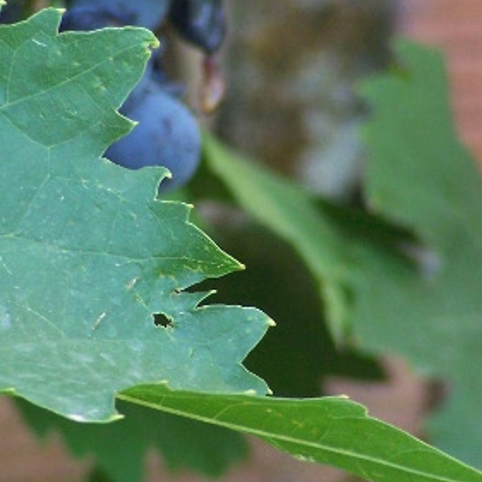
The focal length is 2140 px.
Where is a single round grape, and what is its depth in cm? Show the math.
Pixel: (158, 132)
Opposite edges: (139, 83), (179, 186)
Apparent size = √((179 - 139)² + (186 - 83)²) = 110 px
True size ≈ 1.5 cm
Distance from the camera = focal length × true size / apparent size = 2140 × 1.5 / 110 = 29.2 cm
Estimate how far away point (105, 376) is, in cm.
23.3
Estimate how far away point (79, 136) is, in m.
0.247
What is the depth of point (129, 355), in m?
0.237
